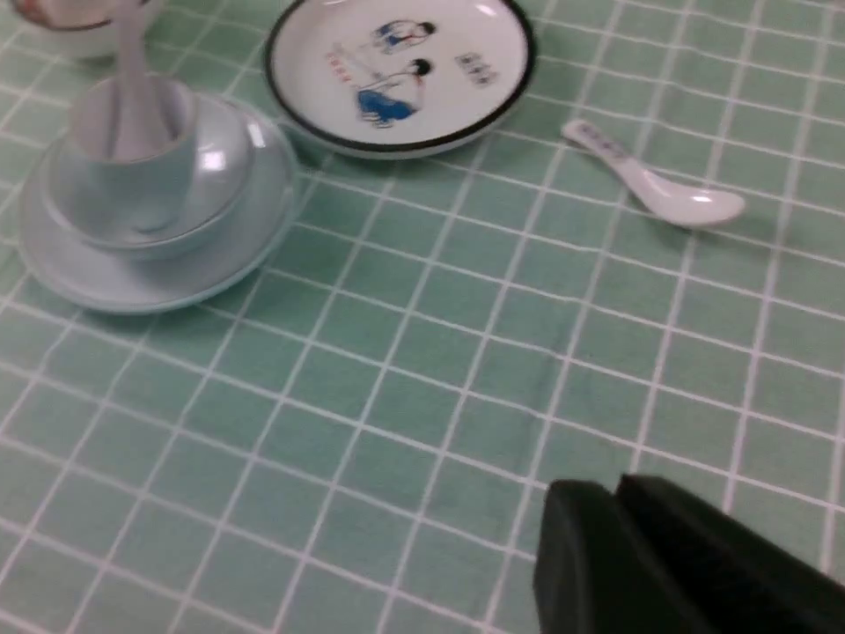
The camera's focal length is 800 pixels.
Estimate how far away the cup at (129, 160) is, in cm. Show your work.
Actual size: about 7.4 cm
Endpoints: (64, 138), (192, 182)
Apparent size = sqrt((192 - 64)^2 + (182 - 138)^2) = 135 px
Distance = focal length * actual size / apparent size = 800 * 7.4 / 135 = 43.9 cm
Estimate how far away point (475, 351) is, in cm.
47.0
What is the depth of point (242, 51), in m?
0.611
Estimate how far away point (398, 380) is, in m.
0.464
